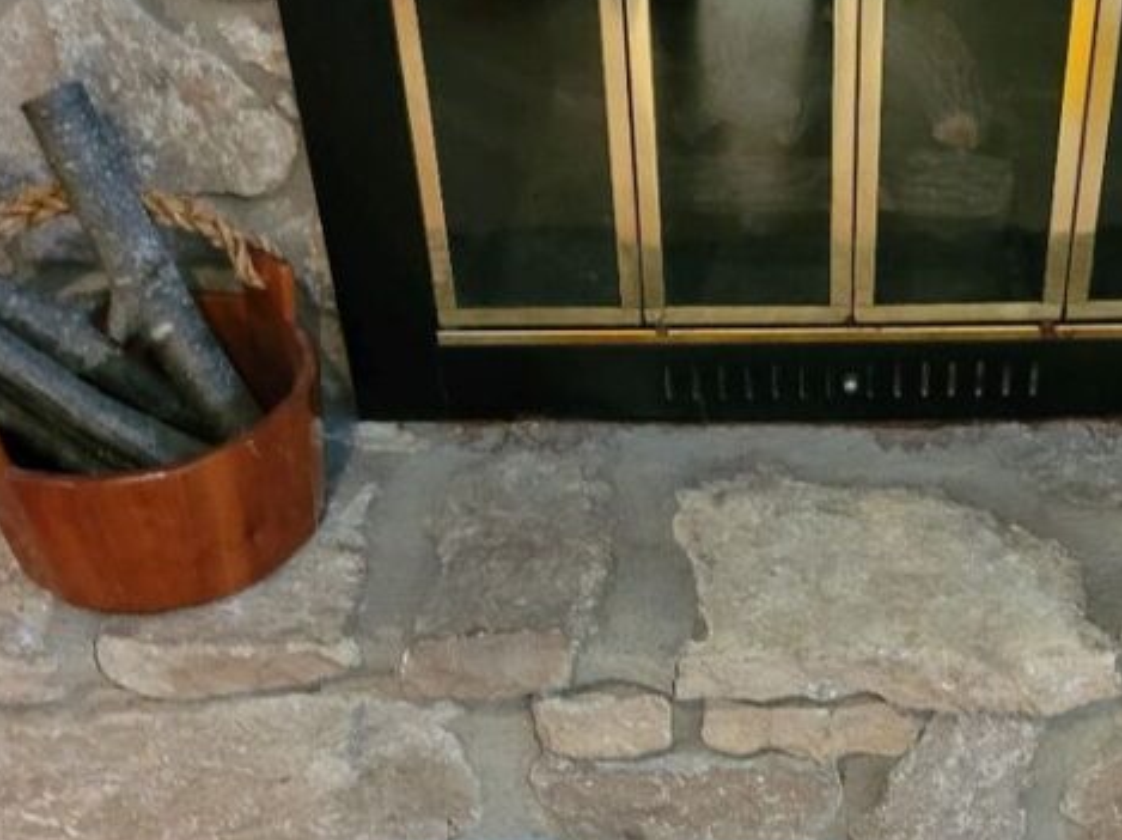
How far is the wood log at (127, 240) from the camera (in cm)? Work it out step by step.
Endpoints: (44, 92), (223, 441)
Physical size ≈ 32.4 cm
Size in pixels = √((223 - 44)² + (441 - 92)²) = 392 px
Focal length ≈ 1670 px
Distance from the camera = focal length · physical size / size in pixels = 1670 · 32.4 / 392 = 138.0 cm
